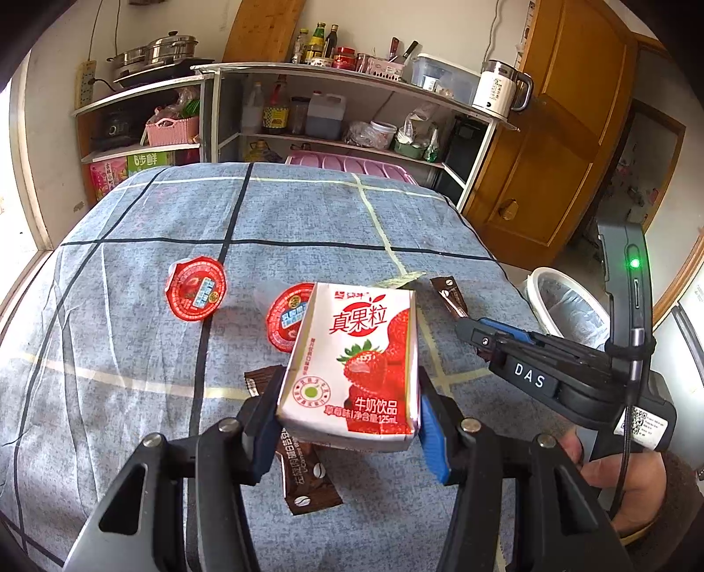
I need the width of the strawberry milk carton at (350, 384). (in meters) about 0.050 m
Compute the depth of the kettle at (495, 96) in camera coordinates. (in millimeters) about 643 mm
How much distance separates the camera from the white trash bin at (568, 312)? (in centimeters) about 38.9 cm
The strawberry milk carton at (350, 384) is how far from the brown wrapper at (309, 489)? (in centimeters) about 6.5 cm
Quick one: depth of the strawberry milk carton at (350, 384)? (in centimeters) about 9.9 cm
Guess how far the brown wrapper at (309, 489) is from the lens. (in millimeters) about 110 mm
